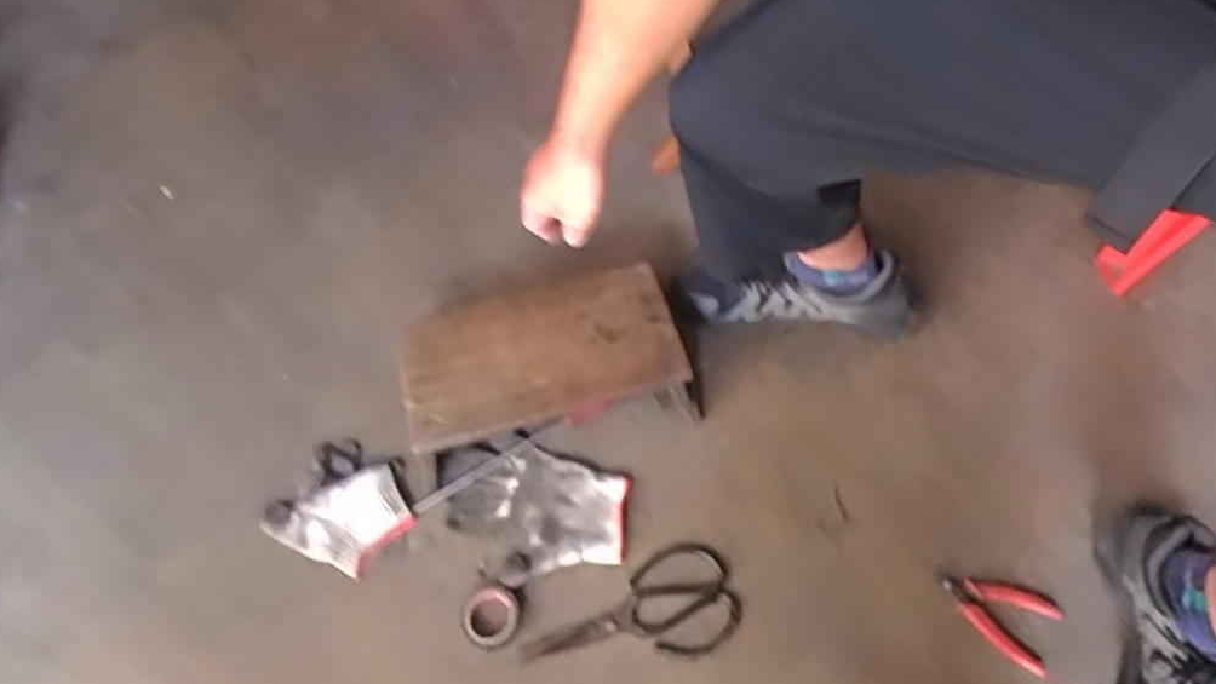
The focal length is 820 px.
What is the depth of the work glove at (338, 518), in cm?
91.1
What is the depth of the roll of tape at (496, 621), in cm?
84.4
